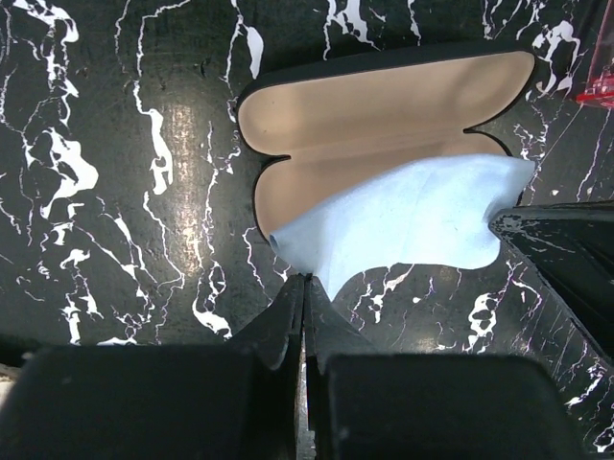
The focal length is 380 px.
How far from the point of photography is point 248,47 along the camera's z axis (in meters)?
0.21

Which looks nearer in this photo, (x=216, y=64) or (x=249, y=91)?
(x=249, y=91)

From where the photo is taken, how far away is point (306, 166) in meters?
0.23

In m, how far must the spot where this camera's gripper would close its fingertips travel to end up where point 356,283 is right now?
0.14

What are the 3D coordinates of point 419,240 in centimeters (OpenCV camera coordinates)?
(5.0, 0.3, 16.9)

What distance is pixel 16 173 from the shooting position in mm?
224

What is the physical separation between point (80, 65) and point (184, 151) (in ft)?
0.23

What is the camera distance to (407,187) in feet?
0.49

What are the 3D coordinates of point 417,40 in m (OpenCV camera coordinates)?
(0.064, -0.112, 0.216)

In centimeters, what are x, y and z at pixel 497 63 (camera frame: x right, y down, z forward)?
(9.2, -8.3, 18.1)

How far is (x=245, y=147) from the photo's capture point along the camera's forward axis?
0.760 ft

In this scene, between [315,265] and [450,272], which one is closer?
[315,265]

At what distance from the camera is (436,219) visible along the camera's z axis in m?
0.17

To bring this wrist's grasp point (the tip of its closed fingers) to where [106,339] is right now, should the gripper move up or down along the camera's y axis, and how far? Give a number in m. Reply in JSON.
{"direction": "down", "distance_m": 0.061}

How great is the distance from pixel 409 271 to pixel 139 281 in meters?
0.20

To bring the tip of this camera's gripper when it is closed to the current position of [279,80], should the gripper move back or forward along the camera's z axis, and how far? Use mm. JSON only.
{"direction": "forward", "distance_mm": 26}

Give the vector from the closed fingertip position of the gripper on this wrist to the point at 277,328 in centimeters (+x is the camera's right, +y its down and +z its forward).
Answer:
(-0.5, 0.3, -6.1)

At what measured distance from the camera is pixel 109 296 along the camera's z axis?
0.27 meters

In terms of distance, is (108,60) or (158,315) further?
(158,315)

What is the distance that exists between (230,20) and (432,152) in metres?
0.14

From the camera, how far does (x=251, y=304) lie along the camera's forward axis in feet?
0.92

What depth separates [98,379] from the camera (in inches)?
1.25

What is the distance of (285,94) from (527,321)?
27.7cm

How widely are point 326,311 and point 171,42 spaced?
183 mm

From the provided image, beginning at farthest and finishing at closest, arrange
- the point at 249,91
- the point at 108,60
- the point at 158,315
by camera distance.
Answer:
1. the point at 158,315
2. the point at 108,60
3. the point at 249,91

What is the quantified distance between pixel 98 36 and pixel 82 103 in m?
0.04

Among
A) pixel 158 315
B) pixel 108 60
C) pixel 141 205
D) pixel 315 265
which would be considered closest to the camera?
pixel 315 265
